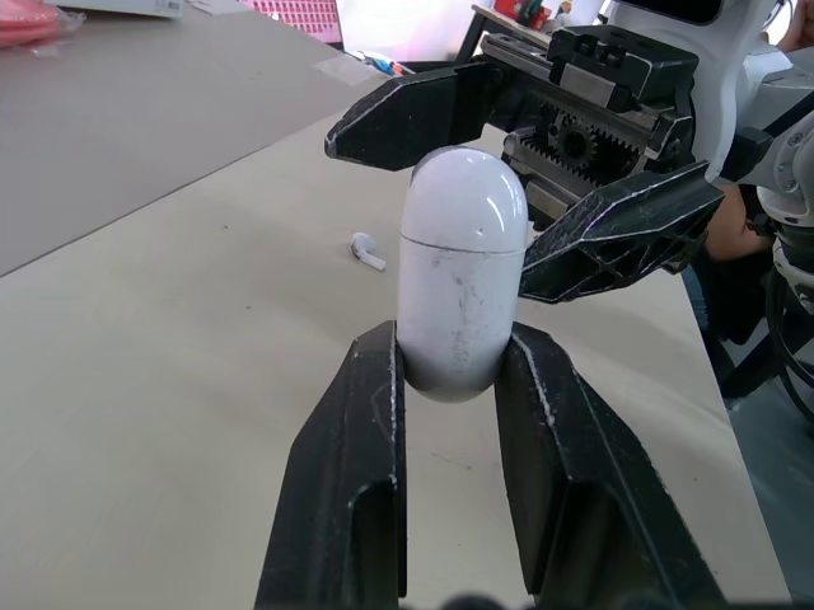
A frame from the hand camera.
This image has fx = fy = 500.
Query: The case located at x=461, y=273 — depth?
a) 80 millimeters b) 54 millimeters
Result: a
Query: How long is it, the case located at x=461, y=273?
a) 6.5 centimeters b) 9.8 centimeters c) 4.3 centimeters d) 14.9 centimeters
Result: c
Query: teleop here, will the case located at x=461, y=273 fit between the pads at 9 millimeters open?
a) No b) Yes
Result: a
